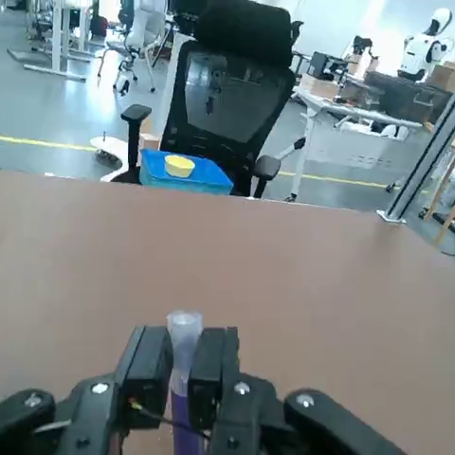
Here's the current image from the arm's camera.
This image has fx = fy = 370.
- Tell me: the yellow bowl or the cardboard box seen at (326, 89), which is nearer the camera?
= yellow bowl
